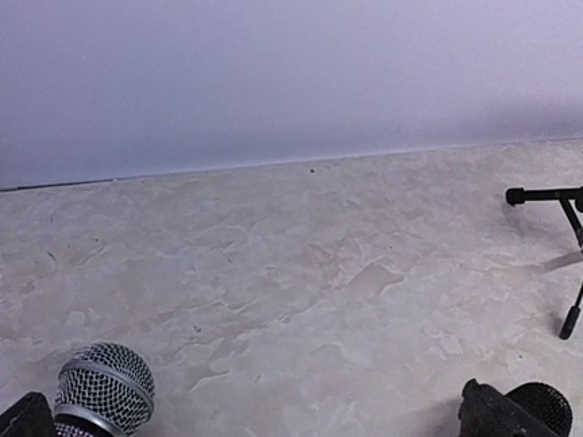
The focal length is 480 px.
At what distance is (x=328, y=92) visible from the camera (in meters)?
0.500

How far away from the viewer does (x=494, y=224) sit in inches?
16.33

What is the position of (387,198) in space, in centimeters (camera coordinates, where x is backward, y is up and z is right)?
(-44.5, 1.8, 9.1)

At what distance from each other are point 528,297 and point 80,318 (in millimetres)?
322

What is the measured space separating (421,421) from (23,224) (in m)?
0.355

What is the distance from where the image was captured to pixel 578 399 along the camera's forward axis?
0.816 ft

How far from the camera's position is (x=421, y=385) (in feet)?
0.871

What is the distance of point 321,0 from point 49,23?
26.9 centimetres

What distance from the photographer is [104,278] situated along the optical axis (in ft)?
1.086

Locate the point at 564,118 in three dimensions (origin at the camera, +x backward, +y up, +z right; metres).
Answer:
(-0.621, 0.141, 0.409)

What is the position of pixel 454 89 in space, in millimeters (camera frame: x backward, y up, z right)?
(-541, 152, 199)

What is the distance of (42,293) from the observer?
311 millimetres

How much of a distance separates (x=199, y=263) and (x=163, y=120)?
0.185 metres

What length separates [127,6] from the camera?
1.292 ft

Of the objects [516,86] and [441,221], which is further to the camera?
[516,86]

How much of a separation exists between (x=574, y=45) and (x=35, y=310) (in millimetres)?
701

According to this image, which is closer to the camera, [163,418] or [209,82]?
[163,418]

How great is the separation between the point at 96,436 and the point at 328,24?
1.382 ft

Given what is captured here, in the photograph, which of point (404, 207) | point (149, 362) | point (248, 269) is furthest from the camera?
point (404, 207)

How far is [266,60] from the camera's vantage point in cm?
46.2

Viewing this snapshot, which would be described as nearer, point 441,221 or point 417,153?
point 441,221

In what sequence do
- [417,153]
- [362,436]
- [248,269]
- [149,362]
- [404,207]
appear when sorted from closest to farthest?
[362,436] < [149,362] < [248,269] < [404,207] < [417,153]

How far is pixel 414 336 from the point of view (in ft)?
0.979
